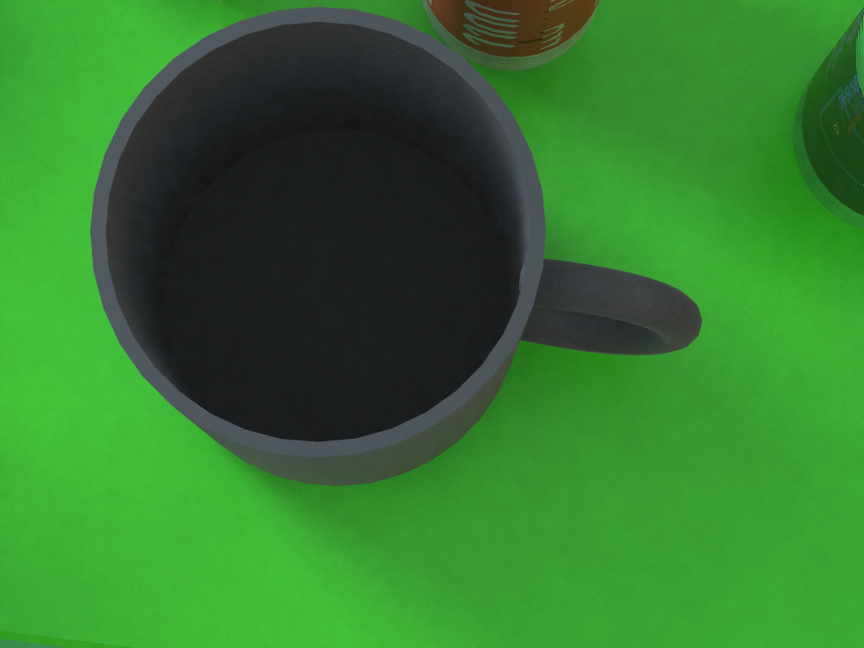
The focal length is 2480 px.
camera range to the surface at (660, 269):
23.4 inches
line length the surface at (386, 429) to the mug at (341, 247):
1.8 inches
depth to the mug at (341, 247):
23.3 inches
depth to the surface at (214, 400):
23.1 inches
range the surface at (419, 611) to the surface at (660, 269):
3.9 inches
the surface at (155, 309) z distance from camera:
22.3 inches
sensor-to-surface at (386, 429) distance:
23.1 inches
